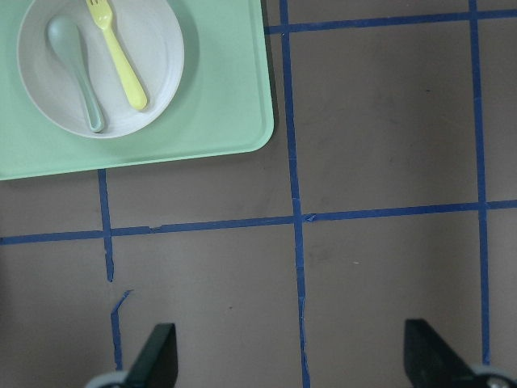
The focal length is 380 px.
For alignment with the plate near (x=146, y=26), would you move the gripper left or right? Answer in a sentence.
With respect to the fingers, the plate near (x=146, y=26) is located on the left.
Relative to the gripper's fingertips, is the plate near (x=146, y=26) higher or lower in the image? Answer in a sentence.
The plate near (x=146, y=26) is higher in the image.
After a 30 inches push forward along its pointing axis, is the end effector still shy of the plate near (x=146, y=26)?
No.
